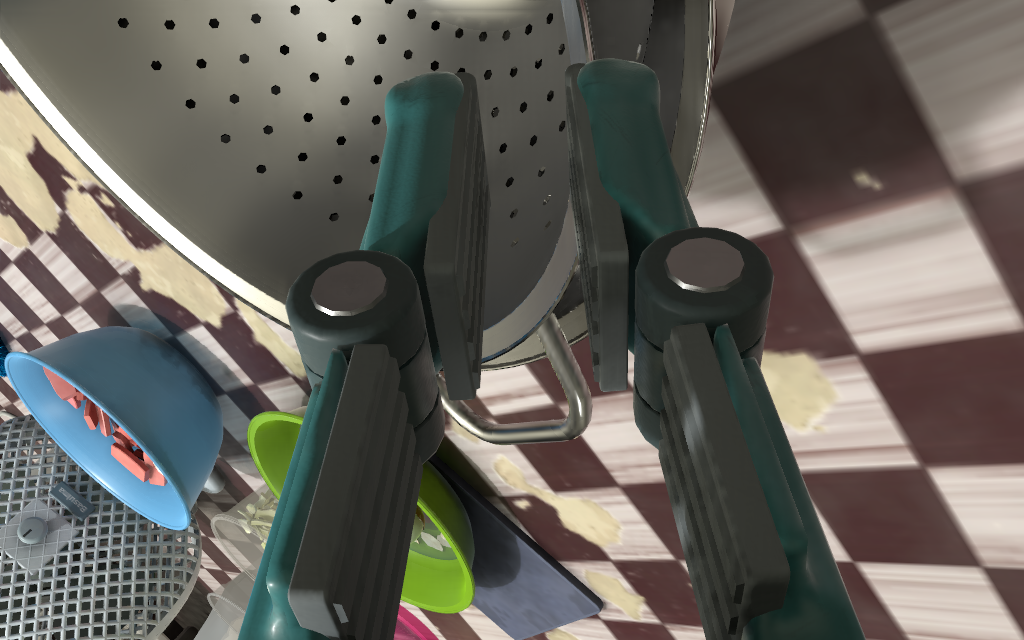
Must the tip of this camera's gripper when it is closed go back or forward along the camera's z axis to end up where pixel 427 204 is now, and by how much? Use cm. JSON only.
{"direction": "back", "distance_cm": 2.1}

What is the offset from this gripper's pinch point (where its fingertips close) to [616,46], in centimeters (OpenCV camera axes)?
(1.8, -3.3, 4.2)

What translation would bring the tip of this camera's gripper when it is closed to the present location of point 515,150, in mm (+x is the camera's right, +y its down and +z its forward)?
(-1, -34, 153)

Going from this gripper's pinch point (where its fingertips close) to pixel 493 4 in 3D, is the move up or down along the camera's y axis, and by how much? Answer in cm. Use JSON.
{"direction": "up", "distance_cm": 8.4}

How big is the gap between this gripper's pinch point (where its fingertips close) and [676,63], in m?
0.14

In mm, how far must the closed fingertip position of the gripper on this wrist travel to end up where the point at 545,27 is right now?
166

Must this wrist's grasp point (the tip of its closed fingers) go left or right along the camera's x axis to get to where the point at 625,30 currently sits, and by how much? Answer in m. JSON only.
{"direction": "right", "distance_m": 0.020}

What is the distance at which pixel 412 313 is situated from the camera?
10.3cm

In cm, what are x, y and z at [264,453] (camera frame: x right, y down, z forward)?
(-17.9, 9.7, 67.4)

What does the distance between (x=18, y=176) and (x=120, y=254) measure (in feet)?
0.33

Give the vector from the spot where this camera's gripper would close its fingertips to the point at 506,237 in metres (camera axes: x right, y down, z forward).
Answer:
(-0.004, -0.005, 0.135)

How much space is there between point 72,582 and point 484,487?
481 mm

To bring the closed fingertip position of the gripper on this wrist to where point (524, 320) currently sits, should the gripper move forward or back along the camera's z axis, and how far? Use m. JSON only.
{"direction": "forward", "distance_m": 0.084}

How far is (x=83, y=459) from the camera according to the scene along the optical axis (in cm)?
80.8

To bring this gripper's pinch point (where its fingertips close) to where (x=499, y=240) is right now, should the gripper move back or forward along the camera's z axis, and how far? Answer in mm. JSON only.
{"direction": "forward", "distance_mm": 137}

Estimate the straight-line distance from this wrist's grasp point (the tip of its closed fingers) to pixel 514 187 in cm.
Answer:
14.8

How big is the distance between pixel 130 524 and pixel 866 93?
0.75m

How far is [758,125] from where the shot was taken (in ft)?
1.02

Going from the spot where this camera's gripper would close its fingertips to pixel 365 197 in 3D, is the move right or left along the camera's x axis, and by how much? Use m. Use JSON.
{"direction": "left", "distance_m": 0.052}

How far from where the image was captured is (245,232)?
314 mm
